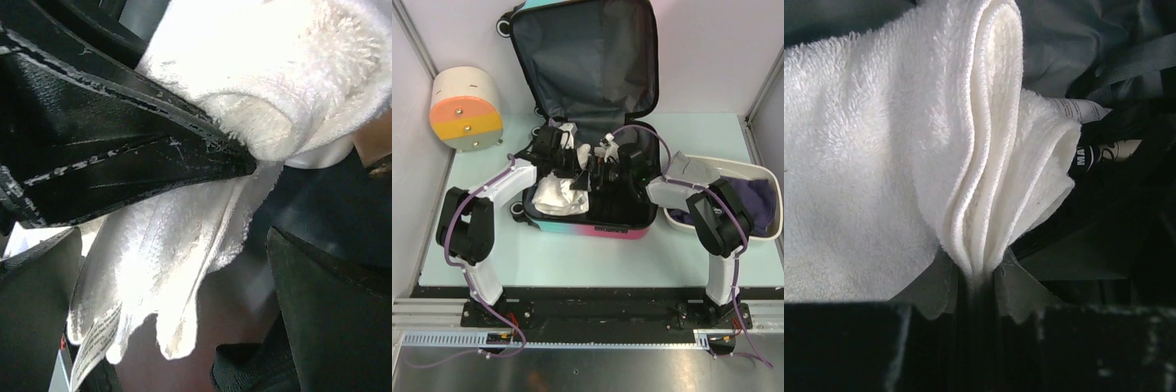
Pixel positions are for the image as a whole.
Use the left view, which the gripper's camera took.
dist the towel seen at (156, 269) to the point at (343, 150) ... 13.2 cm.
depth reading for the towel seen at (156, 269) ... 13.5 cm.
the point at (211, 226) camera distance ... 13.6 cm.
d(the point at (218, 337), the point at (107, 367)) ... 22.4 cm.
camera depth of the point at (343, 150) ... 19.4 cm.
